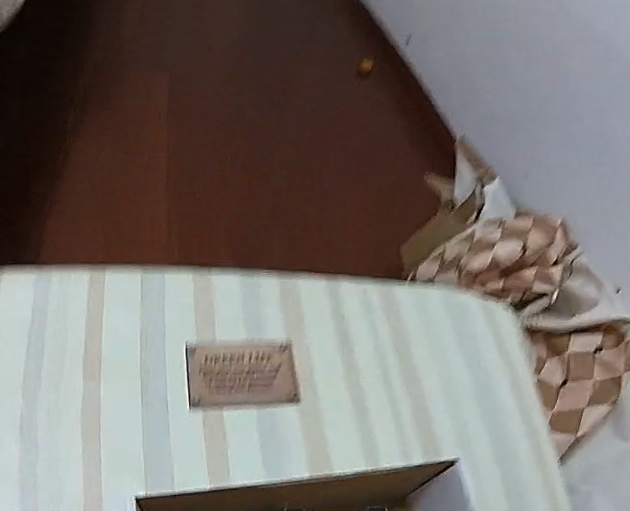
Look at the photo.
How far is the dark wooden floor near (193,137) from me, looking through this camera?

124.6 centimeters

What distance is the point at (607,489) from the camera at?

65.0 centimeters

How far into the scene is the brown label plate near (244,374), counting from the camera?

34.4 centimeters

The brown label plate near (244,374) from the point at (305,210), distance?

83.6 centimeters

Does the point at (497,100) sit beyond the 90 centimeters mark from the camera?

yep

